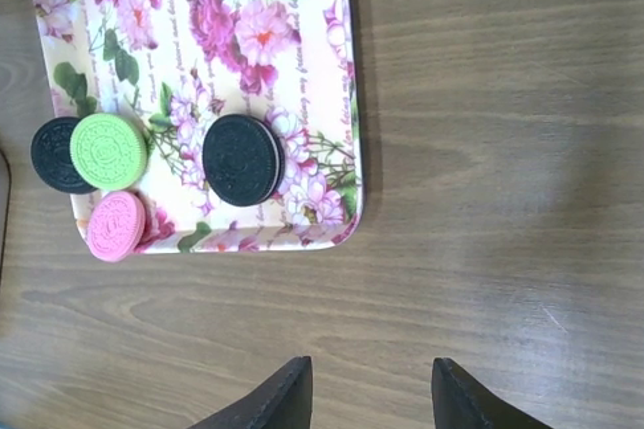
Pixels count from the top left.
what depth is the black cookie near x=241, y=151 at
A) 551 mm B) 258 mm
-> B
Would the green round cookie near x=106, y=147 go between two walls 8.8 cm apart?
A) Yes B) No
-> A
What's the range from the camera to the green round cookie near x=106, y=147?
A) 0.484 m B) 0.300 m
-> B
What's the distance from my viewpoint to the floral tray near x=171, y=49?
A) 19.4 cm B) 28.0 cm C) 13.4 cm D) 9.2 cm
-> B
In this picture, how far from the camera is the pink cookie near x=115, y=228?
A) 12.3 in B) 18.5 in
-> A
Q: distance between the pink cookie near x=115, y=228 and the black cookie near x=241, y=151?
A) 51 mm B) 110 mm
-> B
